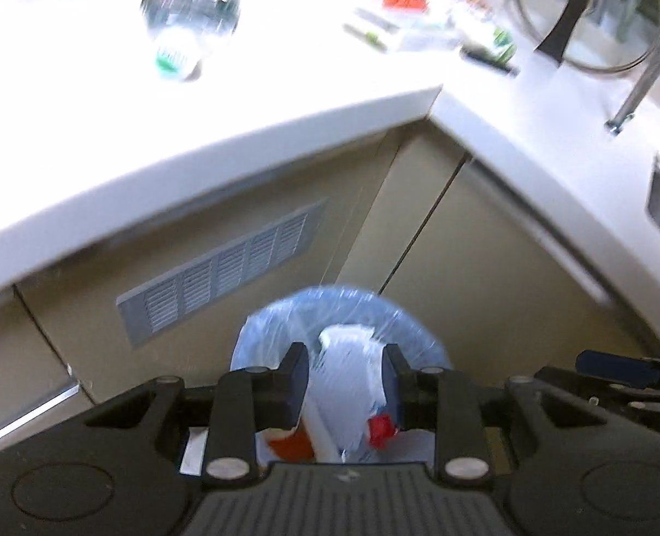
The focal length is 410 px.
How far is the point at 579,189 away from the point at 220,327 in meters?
0.403

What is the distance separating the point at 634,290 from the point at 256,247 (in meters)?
0.355

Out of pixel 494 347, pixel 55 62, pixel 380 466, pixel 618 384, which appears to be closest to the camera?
pixel 380 466

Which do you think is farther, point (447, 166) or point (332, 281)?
point (332, 281)

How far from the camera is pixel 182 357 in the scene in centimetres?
44.0

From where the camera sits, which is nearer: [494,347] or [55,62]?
[55,62]

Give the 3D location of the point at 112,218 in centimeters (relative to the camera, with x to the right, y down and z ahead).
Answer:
(-11.7, -2.5, 19.4)

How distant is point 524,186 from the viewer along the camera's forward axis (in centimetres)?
33.2

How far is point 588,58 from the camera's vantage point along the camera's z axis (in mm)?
648

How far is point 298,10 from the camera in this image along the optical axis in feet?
1.250

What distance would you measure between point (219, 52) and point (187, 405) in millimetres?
277

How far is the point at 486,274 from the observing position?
1.418ft

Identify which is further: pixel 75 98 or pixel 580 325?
pixel 580 325

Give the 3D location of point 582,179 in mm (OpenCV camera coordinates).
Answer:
(239, -82, 325)

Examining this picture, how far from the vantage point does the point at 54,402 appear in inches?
11.85

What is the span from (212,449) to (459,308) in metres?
0.455

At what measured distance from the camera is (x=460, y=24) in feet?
1.402

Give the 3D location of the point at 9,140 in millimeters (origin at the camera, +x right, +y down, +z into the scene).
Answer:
(-188, -72, 173)

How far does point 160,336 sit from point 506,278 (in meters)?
0.366

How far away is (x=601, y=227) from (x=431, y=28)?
0.279m

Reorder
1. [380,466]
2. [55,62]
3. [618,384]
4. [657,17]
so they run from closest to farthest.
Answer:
[380,466] → [618,384] → [55,62] → [657,17]

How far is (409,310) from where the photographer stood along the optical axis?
0.554m

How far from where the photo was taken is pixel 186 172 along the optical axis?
21.3 cm
